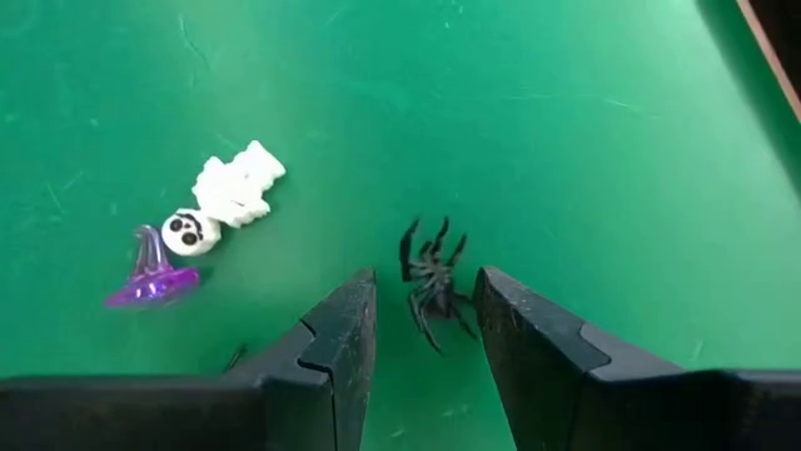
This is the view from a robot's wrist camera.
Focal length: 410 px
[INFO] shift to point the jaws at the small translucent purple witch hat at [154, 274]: 0.076 metres to the left, 0.004 metres up.
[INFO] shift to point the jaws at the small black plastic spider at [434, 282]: 0.000 metres to the left, 0.002 metres up.
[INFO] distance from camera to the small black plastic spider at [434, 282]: 0.110 metres.
